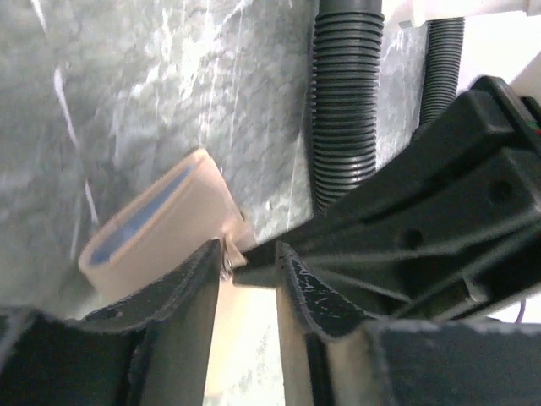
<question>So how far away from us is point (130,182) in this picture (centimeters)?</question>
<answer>About 15.3 centimeters from the camera.</answer>
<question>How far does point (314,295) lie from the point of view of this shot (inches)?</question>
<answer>The depth is 3.5 inches.</answer>
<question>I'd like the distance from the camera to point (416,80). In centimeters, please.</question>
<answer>51.2 centimeters from the camera.</answer>
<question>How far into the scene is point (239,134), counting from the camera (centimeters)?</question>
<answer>Around 21.0 centimeters.</answer>
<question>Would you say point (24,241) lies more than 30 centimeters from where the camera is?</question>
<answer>No.</answer>
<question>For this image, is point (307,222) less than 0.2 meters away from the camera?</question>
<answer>Yes.</answer>
